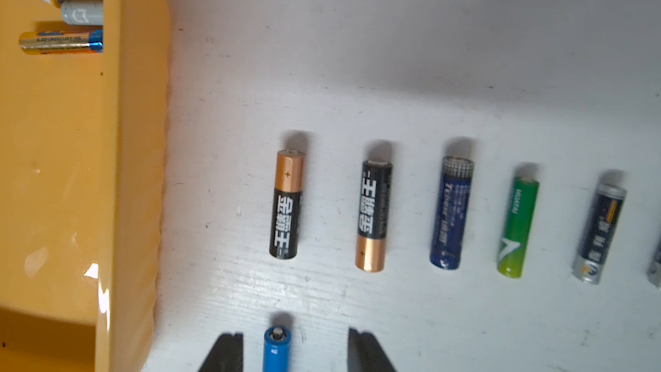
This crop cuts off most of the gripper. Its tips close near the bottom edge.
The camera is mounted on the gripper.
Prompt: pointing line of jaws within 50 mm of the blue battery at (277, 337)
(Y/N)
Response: N.

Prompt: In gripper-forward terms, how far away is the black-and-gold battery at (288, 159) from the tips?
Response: Around 0.08 m.

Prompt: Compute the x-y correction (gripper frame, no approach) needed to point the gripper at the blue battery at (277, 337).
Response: 0.01 m to the left / 0.08 m down.

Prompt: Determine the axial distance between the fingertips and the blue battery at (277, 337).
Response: Around 0.06 m.

